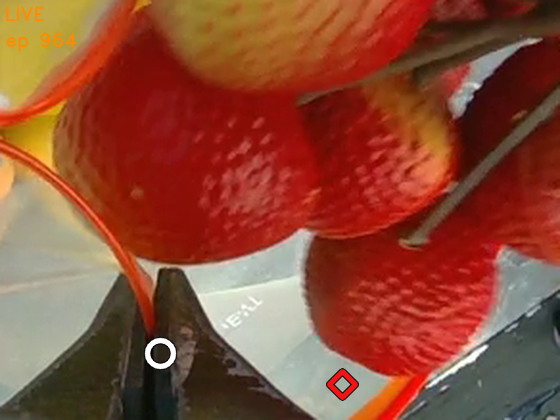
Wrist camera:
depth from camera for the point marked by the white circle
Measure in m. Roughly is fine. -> 0.10
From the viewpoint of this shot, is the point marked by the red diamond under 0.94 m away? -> Yes.
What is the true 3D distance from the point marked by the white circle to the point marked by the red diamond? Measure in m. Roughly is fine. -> 0.35
